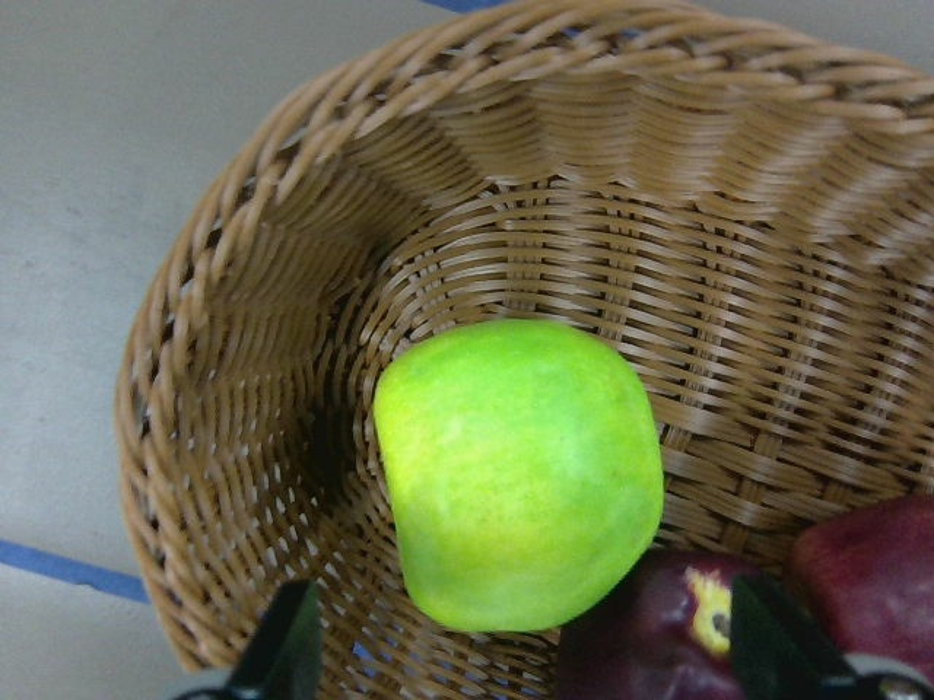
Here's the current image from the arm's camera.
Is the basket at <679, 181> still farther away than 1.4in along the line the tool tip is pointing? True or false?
True
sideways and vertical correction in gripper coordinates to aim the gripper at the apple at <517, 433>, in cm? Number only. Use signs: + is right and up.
(-0.1, 3.8)
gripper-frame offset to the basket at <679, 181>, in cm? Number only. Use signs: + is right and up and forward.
(5.3, 10.6, 6.1)
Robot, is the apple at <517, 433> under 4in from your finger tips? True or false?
True
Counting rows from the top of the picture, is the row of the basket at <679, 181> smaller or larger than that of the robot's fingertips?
Smaller
